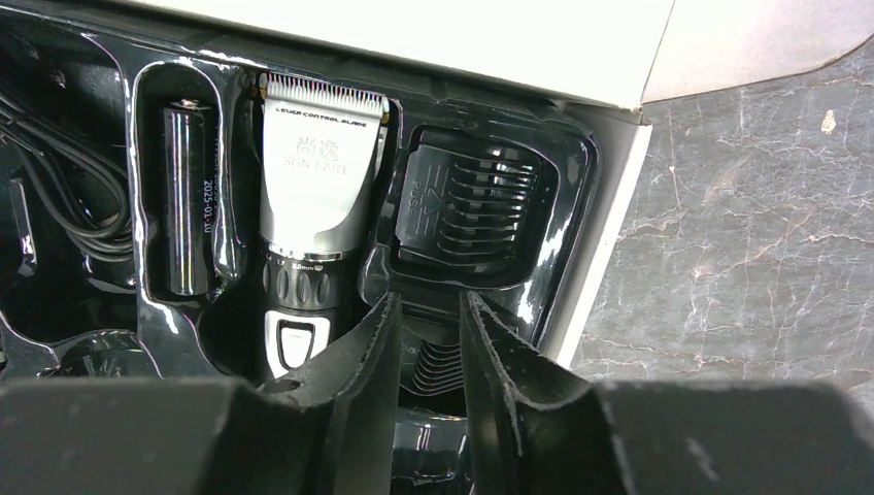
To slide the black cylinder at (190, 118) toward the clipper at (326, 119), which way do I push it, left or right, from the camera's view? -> right
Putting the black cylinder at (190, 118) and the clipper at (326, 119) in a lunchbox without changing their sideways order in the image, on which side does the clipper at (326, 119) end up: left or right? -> right
